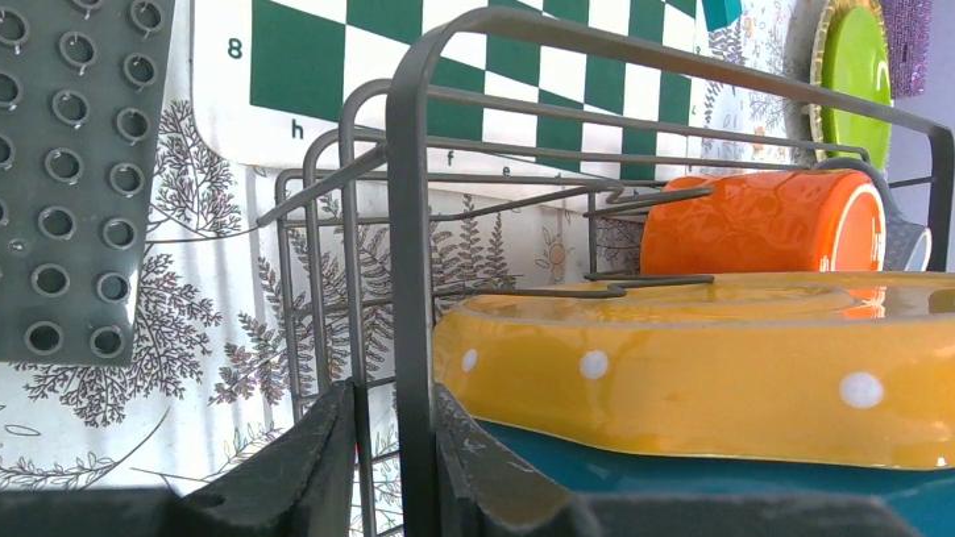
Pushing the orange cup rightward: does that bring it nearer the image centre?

no

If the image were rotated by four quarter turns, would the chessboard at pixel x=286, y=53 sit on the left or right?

left

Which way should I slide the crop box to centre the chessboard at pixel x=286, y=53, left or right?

left

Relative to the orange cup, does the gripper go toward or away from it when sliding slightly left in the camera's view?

away from

